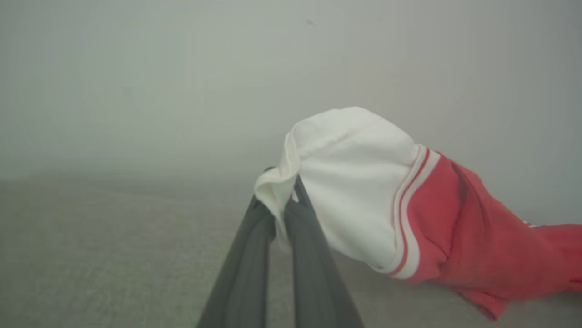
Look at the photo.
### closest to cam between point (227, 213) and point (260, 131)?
point (227, 213)

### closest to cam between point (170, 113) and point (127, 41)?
point (127, 41)

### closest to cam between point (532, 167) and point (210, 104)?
point (210, 104)

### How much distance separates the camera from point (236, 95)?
29.1 cm

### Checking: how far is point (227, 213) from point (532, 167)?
49.3 cm

